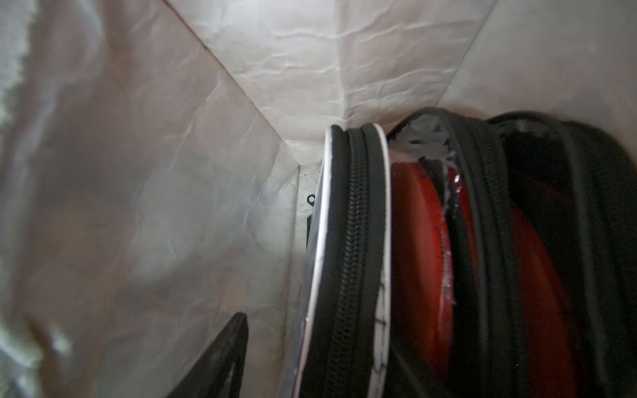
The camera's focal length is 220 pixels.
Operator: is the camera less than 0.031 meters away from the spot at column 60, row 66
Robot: No.
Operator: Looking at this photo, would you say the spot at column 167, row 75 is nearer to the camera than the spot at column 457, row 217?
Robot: No.
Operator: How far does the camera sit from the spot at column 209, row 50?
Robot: About 0.110 meters.
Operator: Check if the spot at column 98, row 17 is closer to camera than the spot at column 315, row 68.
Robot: Yes.
